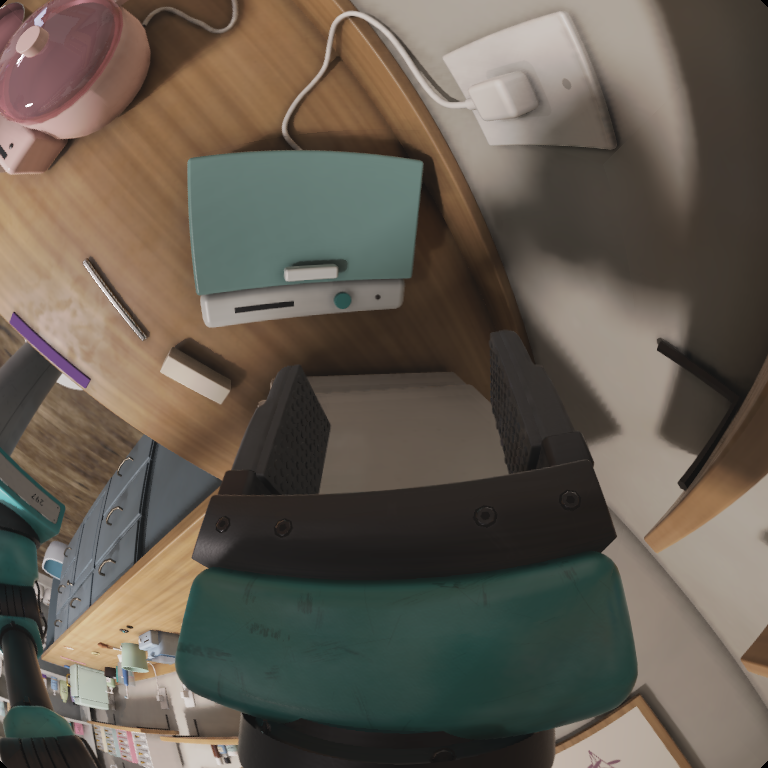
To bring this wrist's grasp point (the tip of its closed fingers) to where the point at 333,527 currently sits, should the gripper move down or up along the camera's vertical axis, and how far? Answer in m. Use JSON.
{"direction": "down", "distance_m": 0.030}

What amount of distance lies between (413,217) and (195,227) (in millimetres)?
207

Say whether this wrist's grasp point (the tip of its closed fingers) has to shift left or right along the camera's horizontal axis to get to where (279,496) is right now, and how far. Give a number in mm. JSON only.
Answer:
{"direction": "left", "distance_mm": 32}

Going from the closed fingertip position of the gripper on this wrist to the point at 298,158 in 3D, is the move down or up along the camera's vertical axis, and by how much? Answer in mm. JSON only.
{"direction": "up", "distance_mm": 194}

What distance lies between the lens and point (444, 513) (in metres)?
0.060

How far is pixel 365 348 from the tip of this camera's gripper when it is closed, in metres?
0.316

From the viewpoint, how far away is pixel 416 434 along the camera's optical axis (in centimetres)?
34.5

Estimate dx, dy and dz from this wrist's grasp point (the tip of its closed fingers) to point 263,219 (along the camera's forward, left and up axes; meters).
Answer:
(0.113, 0.112, 0.144)

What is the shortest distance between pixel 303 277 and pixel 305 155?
113 millimetres

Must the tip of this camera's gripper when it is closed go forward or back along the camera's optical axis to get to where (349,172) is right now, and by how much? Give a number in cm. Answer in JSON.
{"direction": "forward", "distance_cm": 11.7}

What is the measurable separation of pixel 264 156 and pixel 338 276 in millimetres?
136

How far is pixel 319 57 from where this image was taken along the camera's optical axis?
8.43 inches

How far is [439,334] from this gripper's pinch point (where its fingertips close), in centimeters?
36.2

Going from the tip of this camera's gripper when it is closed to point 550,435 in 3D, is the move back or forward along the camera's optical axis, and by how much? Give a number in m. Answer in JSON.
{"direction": "back", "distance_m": 0.058}

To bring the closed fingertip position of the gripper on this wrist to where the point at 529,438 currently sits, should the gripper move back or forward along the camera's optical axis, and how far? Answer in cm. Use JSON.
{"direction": "back", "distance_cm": 5.5}

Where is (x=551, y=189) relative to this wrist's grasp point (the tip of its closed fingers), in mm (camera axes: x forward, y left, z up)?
(70, -126, 155)

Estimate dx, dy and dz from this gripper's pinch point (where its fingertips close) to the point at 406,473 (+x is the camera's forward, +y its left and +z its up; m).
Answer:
(0.160, -0.014, -0.083)

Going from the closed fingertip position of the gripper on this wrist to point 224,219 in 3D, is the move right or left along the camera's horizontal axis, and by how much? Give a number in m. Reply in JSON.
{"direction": "left", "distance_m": 0.144}

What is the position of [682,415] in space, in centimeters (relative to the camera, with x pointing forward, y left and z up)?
(21.6, -28.5, -3.0)

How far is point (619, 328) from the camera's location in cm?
24.5
